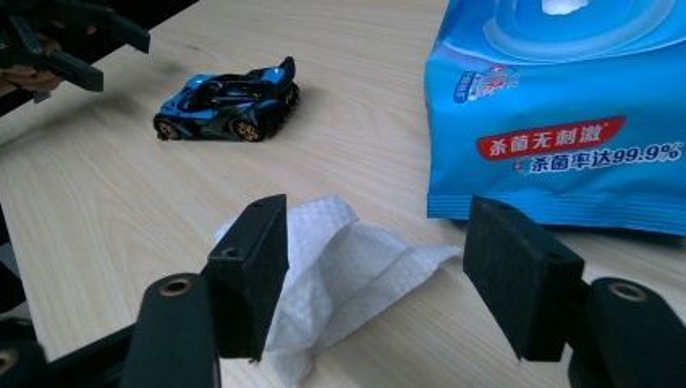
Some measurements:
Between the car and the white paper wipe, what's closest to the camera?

white paper wipe

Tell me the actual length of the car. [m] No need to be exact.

0.13

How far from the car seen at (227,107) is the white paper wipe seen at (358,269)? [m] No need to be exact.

0.18

